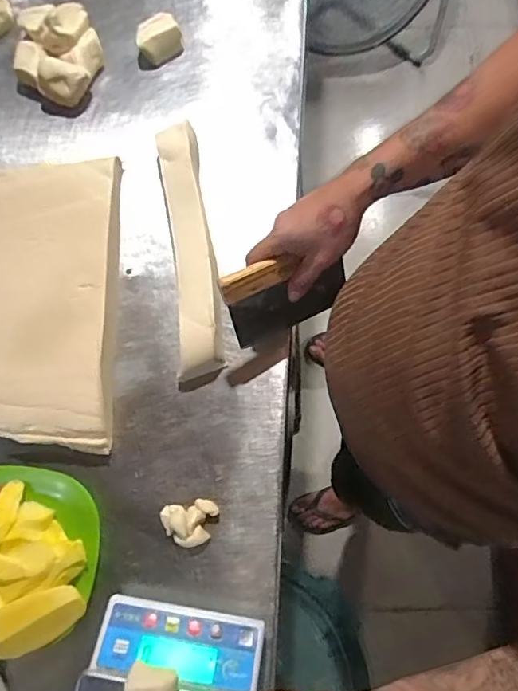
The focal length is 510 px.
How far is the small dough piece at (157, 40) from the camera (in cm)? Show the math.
Edges: (159, 12), (159, 67)
True size ~ 7.6 cm
Apparent size = 67 - 12 = 55 px
Distance from the camera = focal length * true size / apparent size = 510 * 7.6 / 55 = 70.5 cm
